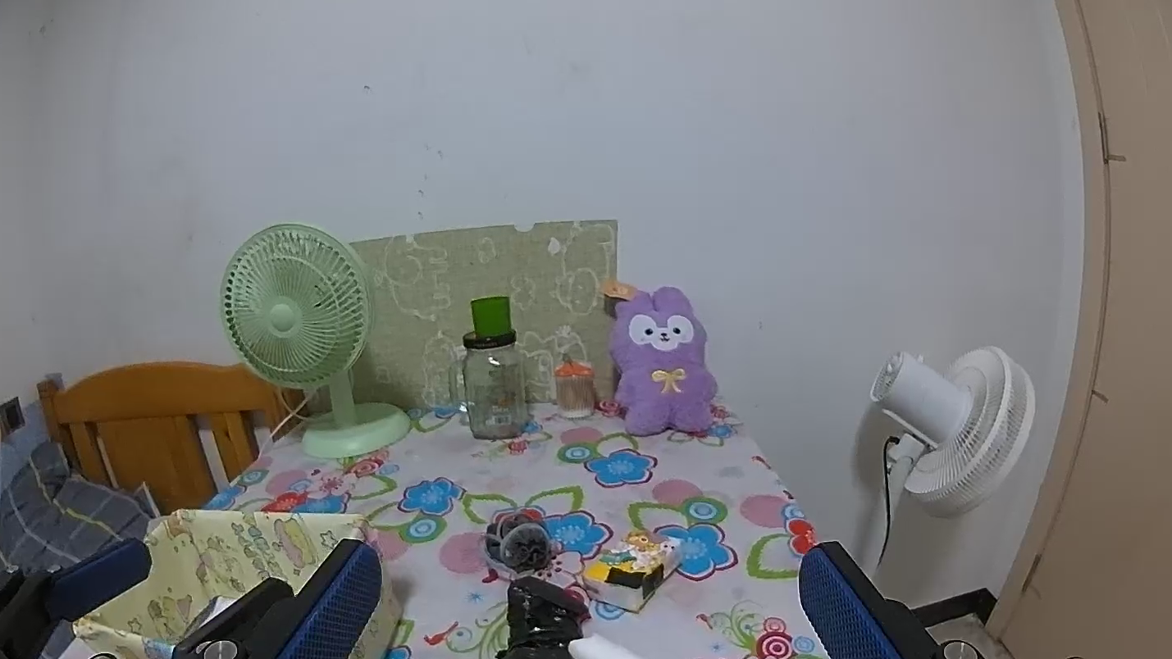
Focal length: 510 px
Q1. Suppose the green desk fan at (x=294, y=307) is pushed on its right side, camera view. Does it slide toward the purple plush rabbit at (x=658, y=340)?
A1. no

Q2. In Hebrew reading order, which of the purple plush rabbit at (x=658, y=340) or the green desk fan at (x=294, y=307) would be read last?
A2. the green desk fan

